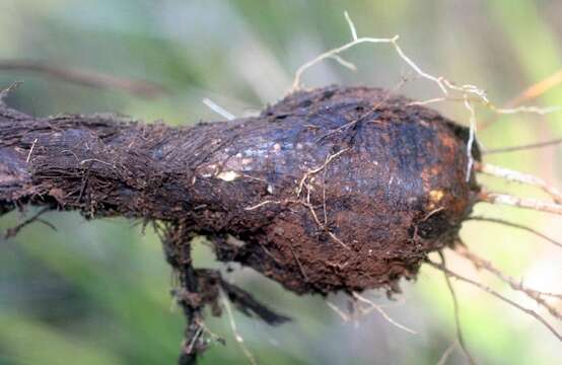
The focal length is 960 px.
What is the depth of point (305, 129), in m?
0.118
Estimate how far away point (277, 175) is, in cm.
11.6
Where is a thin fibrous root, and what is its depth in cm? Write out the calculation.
Pixel: (381, 312)
Edges: (352, 292), (416, 334)
Size in the image = sqrt((416 - 352)^2 + (334 - 292)^2) = 77 px
True size: about 1.0 cm
Distance from the camera = focal length * true size / size in the image = 960 * 1.0 / 77 = 12.5 cm
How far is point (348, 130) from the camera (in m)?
0.118
